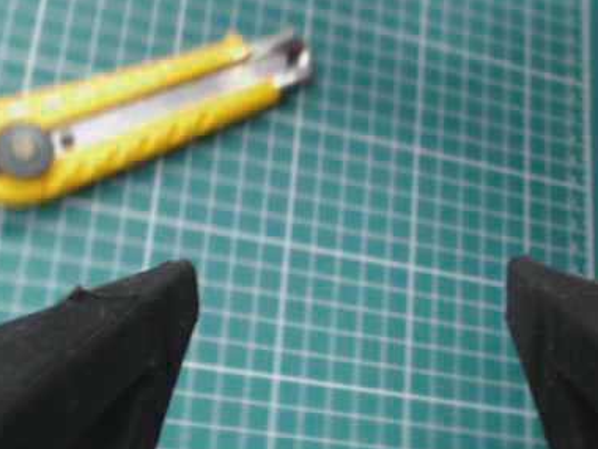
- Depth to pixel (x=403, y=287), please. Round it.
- 15 inches
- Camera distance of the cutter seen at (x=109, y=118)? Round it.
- 13 inches
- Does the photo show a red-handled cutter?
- no
